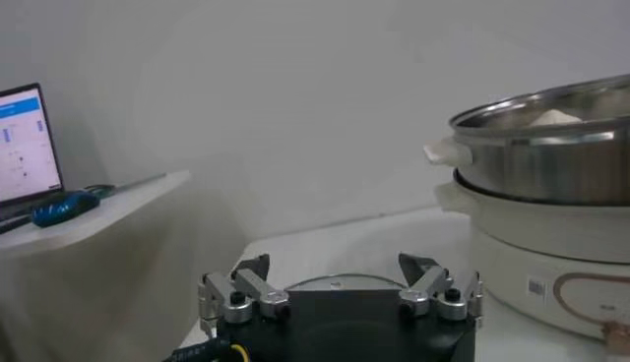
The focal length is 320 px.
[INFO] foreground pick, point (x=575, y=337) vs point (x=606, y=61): point (x=575, y=337)
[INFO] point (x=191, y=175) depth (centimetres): 77.0
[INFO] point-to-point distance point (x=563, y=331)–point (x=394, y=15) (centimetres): 59.0
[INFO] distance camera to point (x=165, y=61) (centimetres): 71.1
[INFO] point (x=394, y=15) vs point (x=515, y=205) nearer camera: point (x=515, y=205)
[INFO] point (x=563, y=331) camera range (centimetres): 33.1
